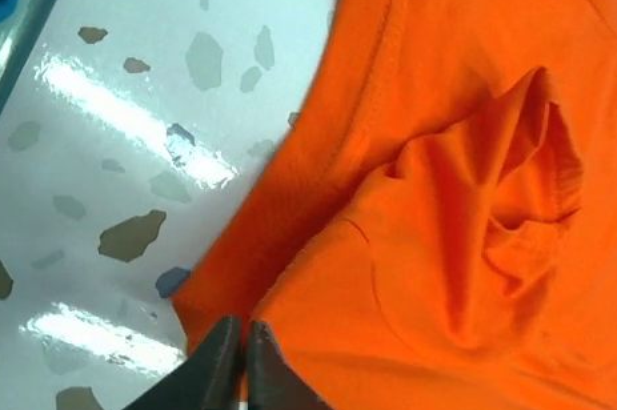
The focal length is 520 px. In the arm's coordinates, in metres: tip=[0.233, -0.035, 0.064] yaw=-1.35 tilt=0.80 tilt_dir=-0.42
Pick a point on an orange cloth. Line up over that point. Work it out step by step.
Orange cloth: pixel (457, 246)
Where the gripper would land: (168, 275)
Error right in the picture ~ 0.134 m
Error up in the picture ~ 0.000 m
Picture right, in the arm's axes = (cos(yaw), sin(yaw)) = (cos(-1.35), sin(-1.35)) = (0.219, -0.976)
Picture up, in the arm's axes = (-sin(yaw), cos(yaw)) = (0.976, 0.219)
Move = error right * picture right + error up * picture up = 0.134 * (0.219, -0.976) + 0.000 * (0.976, 0.219) = (0.029, -0.131) m
Goal = tip + move = (0.233, -0.035) + (0.029, -0.131) = (0.262, -0.166) m
Length of the move = sqrt(0.029**2 + (-0.131)**2) = 0.134 m
Lined up already (within 0.02 m)? 0.134 >= 0.02, so no
